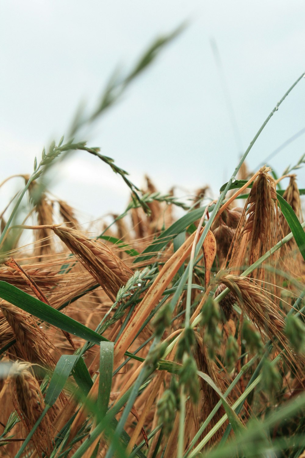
Does point (75, 367) fall at a range of less than 100 millimetres from the camera? Reply YES or NO. NO
Tell me the distance from the viewpoint to the grass spikelet at (257, 223). In millimetres, please. Spell it out. Three hundred sixty-one millimetres
i need the depth for the green grass blade at (170, 234)
In millimetres, please. Spell it out. Four hundred seventy-eight millimetres
From this vantage point, how far off is the slender green blade at (105, 377)? In millimetres, please. Spell it out. Three hundred millimetres
What's the camera's distance to the straw colored husk at (96, 260)? In millimetres, please. Spell it out. Three hundred ninety-four millimetres
Depth to point (262, 241), please. In millimetres, please. Spell it out. Three hundred fifty-nine millimetres
What is the distance between the camera and point (276, 329)? In millimetres, please. Spell it out. Three hundred thirteen millimetres
